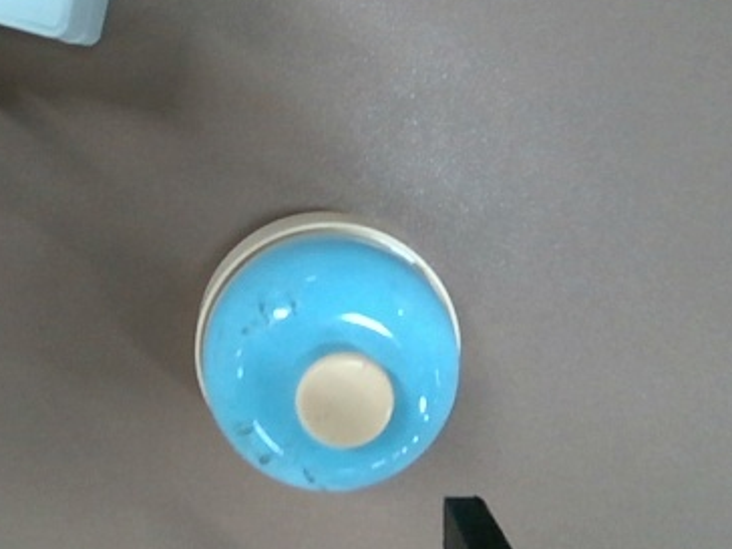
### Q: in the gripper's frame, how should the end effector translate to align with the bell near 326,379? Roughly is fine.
Right 2 cm, then up 3 cm.

